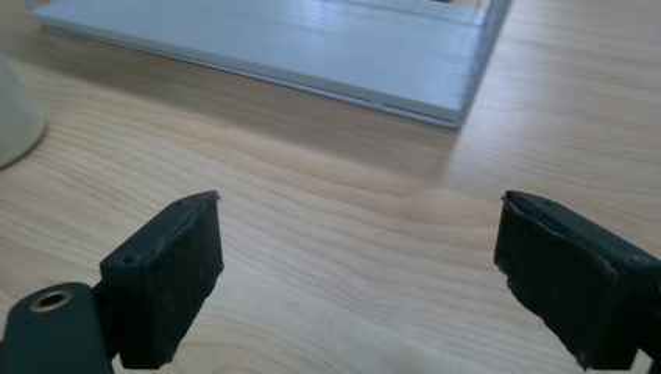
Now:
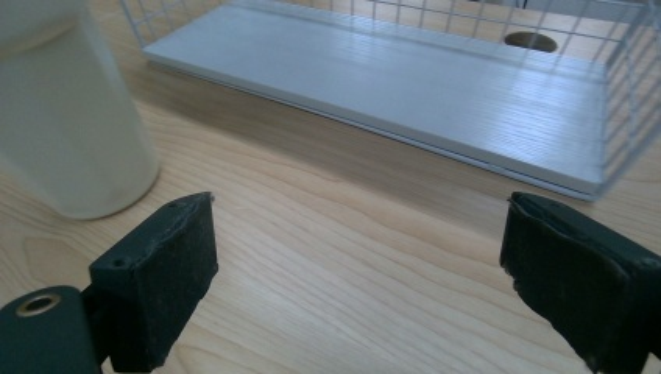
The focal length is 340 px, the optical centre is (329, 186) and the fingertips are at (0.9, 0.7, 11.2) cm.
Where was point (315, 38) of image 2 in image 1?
out of view
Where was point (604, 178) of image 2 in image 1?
[463, 105]
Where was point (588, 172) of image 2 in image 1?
[452, 101]
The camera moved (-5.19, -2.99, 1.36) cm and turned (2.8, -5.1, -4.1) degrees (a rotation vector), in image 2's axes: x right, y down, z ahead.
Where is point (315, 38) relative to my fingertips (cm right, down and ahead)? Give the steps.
In image 1: out of view, so can't triangulate
Depth ~ 33.0 cm
Right of the camera = (x - centre x) * depth / focal length = (315 - 329) * 33.0 / 340 = -1.4 cm
Down from the camera = (y - centre y) * depth / focal length = (38 - 186) * 33.0 / 340 = -14.4 cm
From the fingertips = (right, down, depth) - fingertips = (-1.4, -14.4, 33.0) - (0.9, 0.7, 11.2) = (-2.3, -15.1, 21.8) cm
If I closed now, would that point be between the fingertips? no
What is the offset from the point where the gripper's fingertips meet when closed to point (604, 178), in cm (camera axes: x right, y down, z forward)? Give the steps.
In image 1: (463, 105)
Lens distortion: small
Corrected for the turn = (463, 105) rotated by (-2.8, 5.1, 4.1) degrees = (503, 131)
Disparity in x = 503 - 604 = -101 px
Pixels from centre = 503 - 329 = 174 px
Depth = (focal length * move right - pixels from centre * move ahead) / disparity = (340 * (-5.19) - 174 * 1.36) / (-101) = (-1764.6 - 236.64) / (-101) = -2001.24 / (-101) = 19.8 cm
Right of the camera ~ 16.2 cm
Down from the camera ~ -0.5 cm
From the fingertips = (right, down, depth) - fingertips = (16.2, -0.5, 19.8) - (0.9, 0.7, 11.2) = (15.3, -1.2, 8.6) cm
If I closed now, would that point be between the fingertips? no
